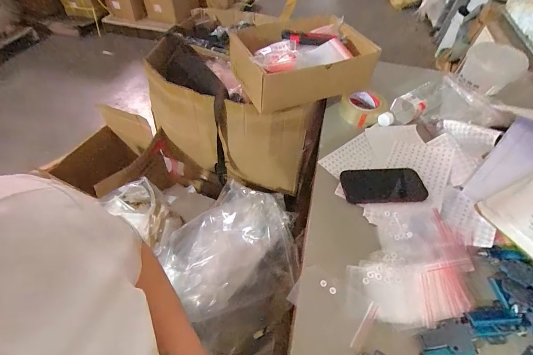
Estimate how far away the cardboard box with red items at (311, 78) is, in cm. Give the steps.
Edge pixels: (235, 76), (375, 43)
Actual span across the view ≈ 36.1 cm
Span in the image = √((375 - 235)² + (76 - 43)²) = 144 px
Focal length ≈ 280 px
Distance from the camera = focal length × actual span / span in the image = 280 × 36.1 / 144 = 70.2 cm
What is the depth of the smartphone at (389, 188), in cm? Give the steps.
Edge pixels: (341, 188), (424, 185)
Actual span across the view ≈ 17.2 cm
Span in the image = √((424 - 341)² + (188 - 185)²) = 83 px
Distance from the camera = focal length × actual span / span in the image = 280 × 17.2 / 83 = 58.0 cm
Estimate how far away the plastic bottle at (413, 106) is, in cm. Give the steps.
Edge pixels: (377, 122), (440, 91)
Actual span across the view ≈ 18.4 cm
Span in the image = √((440 - 377)² + (122 - 91)²) = 70 px
Distance from the camera = focal length × actual span / span in the image = 280 × 18.4 / 70 = 73.6 cm
